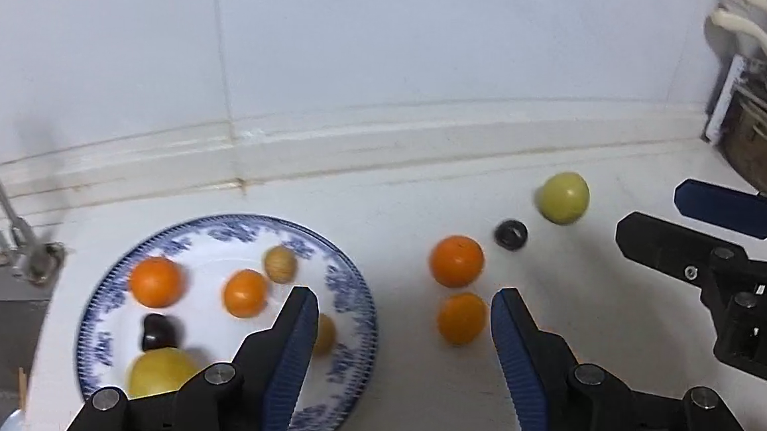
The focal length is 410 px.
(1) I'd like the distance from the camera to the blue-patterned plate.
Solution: The camera sees the blue-patterned plate at a depth of 0.265 m.
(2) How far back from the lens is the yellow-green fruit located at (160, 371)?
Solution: From the viewpoint of this photo, the yellow-green fruit located at (160, 371) is 0.172 m away.
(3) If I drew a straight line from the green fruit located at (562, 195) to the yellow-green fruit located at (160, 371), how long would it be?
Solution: The estimated distance from the yellow-green fruit located at (160, 371) to the green fruit located at (562, 195) is 0.335 m.
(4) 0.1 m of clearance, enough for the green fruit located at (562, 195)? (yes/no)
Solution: Yes.
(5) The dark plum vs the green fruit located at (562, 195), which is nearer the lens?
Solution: Of the dark plum and the green fruit located at (562, 195), the camera is closer to the dark plum.
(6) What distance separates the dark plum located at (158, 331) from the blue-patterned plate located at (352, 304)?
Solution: The distance of the dark plum from the blue-patterned plate is about 0.132 m.
